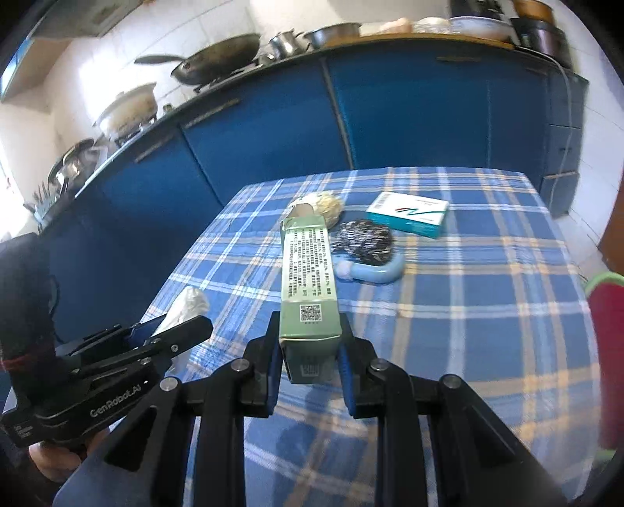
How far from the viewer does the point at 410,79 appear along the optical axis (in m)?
0.42

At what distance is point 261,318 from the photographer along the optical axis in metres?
0.23

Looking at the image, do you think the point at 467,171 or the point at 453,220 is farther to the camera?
the point at 467,171

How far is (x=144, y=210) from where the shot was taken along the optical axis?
0.61 metres

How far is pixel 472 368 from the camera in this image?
0.13m

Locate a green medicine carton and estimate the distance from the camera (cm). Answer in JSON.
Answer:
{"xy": [308, 280], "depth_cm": 10.8}

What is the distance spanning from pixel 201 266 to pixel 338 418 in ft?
0.95

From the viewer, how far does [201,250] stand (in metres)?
0.37

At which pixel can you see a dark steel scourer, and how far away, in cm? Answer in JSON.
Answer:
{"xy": [364, 241], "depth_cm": 21.8}

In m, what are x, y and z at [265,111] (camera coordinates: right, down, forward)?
(-0.102, -0.341, 0.477)

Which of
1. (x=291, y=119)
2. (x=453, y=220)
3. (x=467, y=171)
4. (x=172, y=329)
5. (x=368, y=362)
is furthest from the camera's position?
(x=291, y=119)

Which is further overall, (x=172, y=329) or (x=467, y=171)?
(x=467, y=171)

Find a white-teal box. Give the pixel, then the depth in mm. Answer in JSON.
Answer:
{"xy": [407, 214], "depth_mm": 243}

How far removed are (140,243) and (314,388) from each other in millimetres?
811

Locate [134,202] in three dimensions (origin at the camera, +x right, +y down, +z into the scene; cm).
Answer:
(-54.5, -17.4, 58.6)

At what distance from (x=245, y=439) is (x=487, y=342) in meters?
0.21

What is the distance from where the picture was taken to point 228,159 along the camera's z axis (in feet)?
1.80

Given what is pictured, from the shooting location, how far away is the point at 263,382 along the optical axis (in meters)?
0.07

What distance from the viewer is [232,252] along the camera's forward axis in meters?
0.34

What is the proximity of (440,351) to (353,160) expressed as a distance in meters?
0.53
